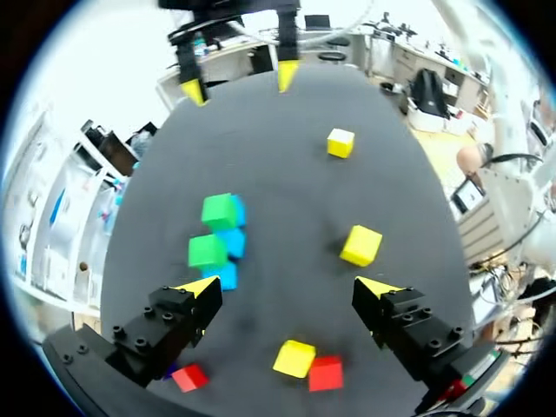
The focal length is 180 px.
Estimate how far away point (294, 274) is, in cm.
19.9
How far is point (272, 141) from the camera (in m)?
0.31
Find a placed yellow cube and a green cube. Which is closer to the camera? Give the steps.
Placed yellow cube: at (340, 139), depth ≈ 24.2 cm
Green cube: at (219, 216), depth ≈ 18.0 cm
Depths: 18.0 < 24.2
Closer to the camera: green cube
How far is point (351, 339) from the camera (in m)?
0.15
